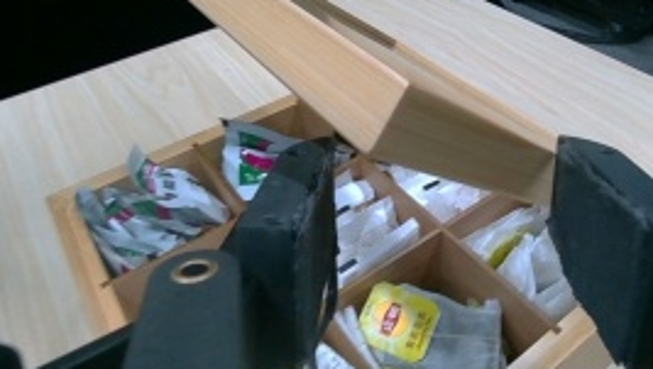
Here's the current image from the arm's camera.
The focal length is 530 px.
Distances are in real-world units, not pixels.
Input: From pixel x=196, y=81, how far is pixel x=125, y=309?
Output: about 29.9 centimeters
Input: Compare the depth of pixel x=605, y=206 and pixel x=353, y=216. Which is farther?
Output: pixel x=353, y=216
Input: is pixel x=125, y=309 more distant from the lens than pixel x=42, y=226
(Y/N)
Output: N
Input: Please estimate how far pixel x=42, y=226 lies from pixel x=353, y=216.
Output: about 23.8 centimeters
